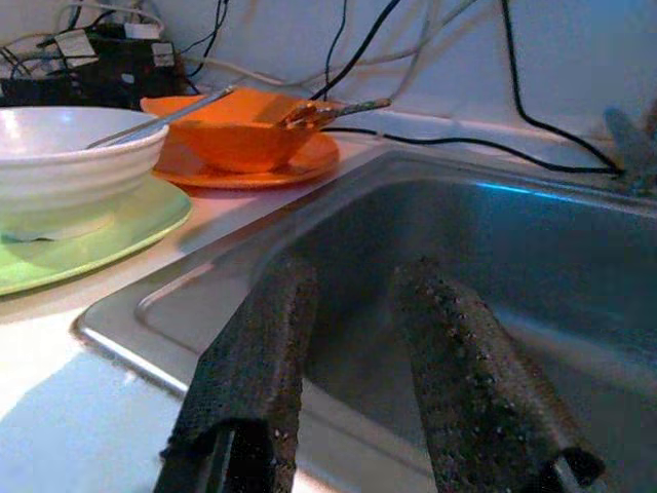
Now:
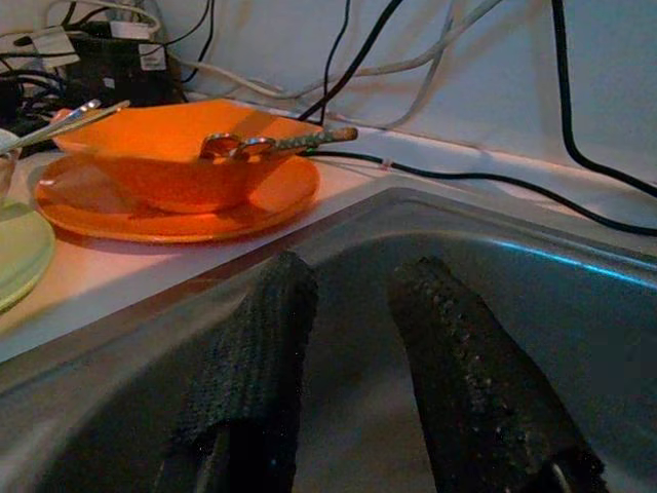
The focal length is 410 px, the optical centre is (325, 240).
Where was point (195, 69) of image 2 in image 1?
[201, 64]
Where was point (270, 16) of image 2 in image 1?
[274, 18]
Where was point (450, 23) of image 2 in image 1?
[427, 23]
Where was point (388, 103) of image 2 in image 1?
[379, 86]
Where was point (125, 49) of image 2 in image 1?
[141, 48]
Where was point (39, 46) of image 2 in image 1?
[63, 48]
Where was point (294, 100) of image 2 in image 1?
[297, 87]
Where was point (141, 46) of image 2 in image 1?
[154, 45]
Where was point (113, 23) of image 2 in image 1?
[126, 25]
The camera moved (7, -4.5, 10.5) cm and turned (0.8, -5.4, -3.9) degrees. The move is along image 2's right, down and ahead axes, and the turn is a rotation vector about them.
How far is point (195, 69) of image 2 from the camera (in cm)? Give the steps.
Same point in image 1: (201, 64)
Lens distortion: small
Corrected for the turn = (201, 64) rotated by (-0.8, 5.4, 3.9) degrees = (254, 68)
Disparity in x = 254 - 195 = 59 px
Pixels from centre = 254 - 325 = -71 px
Depth = (focal length * move right - pixels from centre * move ahead) / disparity = (410 * 7 - (-71) * 10.5) / 59 = (2870 - (-745.5)) / 59 = 3615.5 / 59 = 61.3 cm
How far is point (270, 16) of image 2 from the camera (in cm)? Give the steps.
Same point in image 1: (274, 18)
Lens distortion: small
Corrected for the turn = (274, 18) rotated by (-0.8, 5.4, 3.9) degrees = (328, 25)
Disparity in x = 328 - 270 = 58 px
Pixels from centre = 328 - 325 = 3 px
Depth = (focal length * move right - pixels from centre * move ahead) / disparity = (410 * 7 - 3 * 10.5) / 58 = (2870 - 31.5) / 58 = 2838.5 / 58 = 48.9 cm
